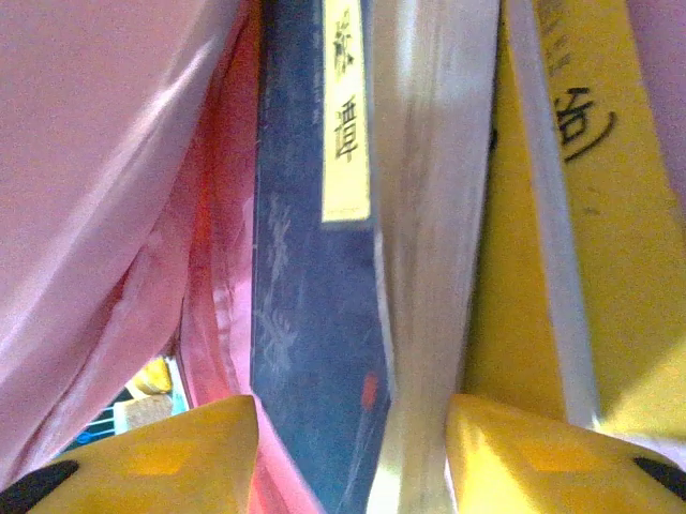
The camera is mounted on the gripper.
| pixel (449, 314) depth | 3.7 in |
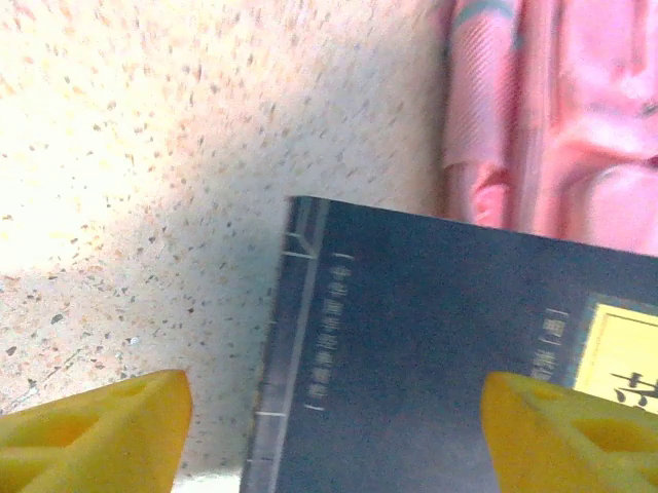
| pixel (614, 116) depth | 11.4 in |
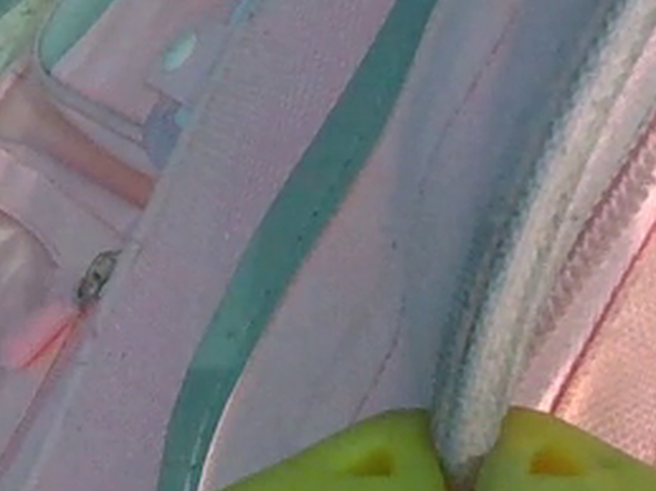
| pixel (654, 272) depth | 3.8 in |
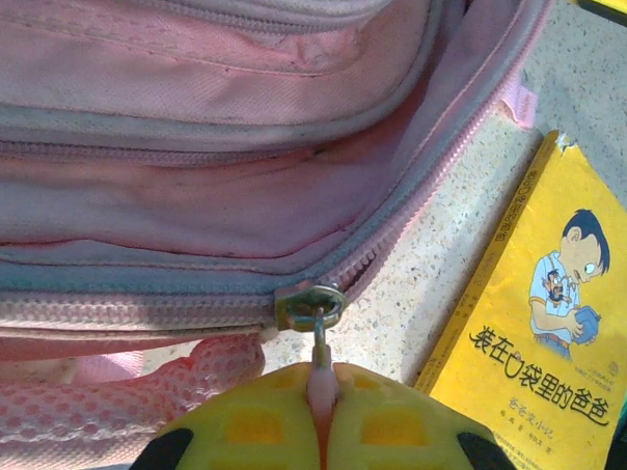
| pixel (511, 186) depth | 10.2 in |
